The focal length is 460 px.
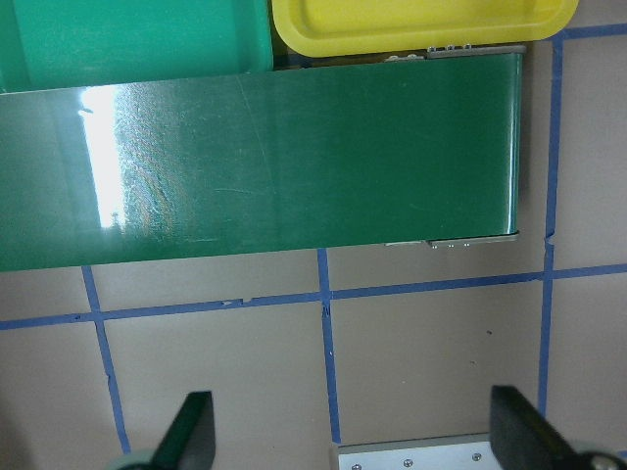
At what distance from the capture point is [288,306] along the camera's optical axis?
19.30 inches

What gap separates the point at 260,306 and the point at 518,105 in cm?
31.4

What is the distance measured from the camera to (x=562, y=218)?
0.470m

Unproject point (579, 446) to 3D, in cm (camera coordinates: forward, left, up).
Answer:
(54.1, -31.5, -25.2)

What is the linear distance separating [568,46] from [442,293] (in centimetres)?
26.9

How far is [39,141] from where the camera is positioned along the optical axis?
1.229 feet

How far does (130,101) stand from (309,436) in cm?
40.6

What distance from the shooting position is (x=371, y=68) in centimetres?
36.2

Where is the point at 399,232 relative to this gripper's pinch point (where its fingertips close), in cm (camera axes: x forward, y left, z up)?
(23.8, -6.1, 6.0)

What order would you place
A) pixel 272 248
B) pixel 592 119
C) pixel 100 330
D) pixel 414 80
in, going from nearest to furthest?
pixel 414 80 → pixel 272 248 → pixel 592 119 → pixel 100 330

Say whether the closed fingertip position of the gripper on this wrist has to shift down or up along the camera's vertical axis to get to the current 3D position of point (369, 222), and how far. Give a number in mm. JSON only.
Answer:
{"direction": "up", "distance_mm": 68}

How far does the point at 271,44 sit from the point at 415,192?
183 mm

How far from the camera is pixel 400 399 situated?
521 millimetres

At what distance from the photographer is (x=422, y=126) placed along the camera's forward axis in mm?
375

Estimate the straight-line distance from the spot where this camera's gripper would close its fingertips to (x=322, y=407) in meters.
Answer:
0.388

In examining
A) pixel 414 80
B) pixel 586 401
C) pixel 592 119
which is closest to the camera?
pixel 414 80

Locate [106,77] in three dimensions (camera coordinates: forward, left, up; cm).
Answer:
(42.5, 19.6, 14.7)

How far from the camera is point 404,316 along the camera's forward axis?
49.5 cm

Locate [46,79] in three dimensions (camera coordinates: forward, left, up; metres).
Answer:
(0.425, 0.252, 0.146)

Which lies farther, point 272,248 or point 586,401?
point 586,401

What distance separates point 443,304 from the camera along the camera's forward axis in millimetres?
492

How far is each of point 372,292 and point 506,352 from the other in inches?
6.67

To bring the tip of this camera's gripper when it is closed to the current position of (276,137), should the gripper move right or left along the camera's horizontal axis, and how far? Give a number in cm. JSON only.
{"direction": "left", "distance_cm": 4.4}

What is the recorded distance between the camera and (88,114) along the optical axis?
0.368 metres

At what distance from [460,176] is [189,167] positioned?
228mm

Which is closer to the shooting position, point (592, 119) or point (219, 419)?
point (592, 119)

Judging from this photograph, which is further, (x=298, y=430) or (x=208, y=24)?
(x=298, y=430)
